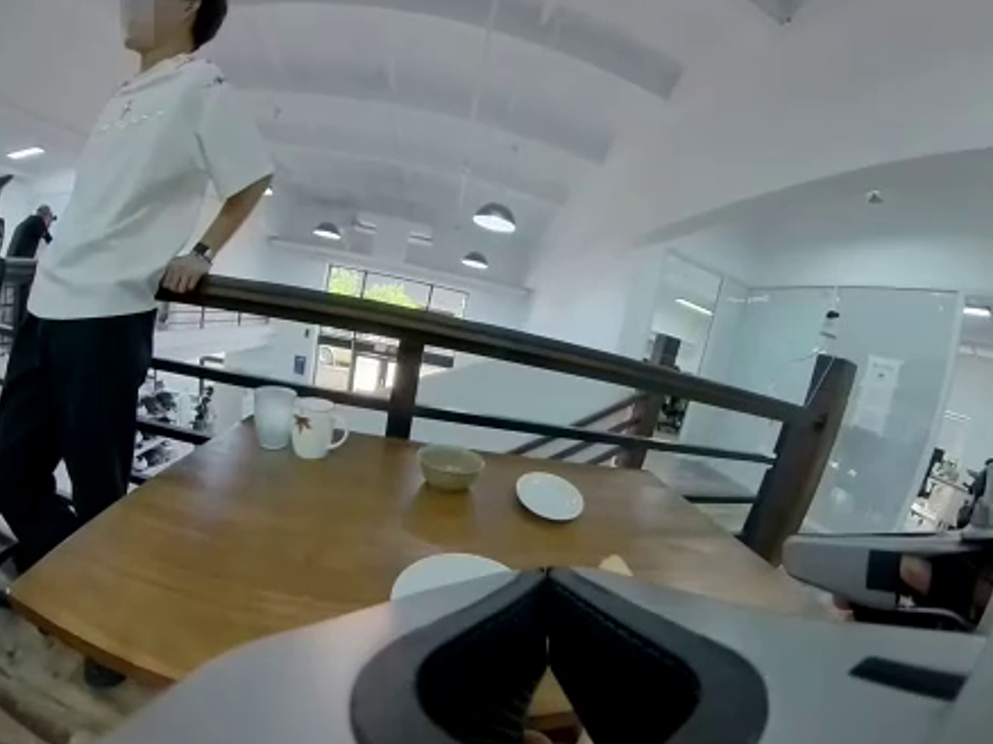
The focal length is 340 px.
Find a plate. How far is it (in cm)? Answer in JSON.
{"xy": [556, 500], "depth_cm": 61.5}
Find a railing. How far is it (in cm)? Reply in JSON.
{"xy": [808, 427], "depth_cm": 128.7}
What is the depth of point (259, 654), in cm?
5.1
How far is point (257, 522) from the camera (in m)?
0.34
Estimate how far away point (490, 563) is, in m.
0.40
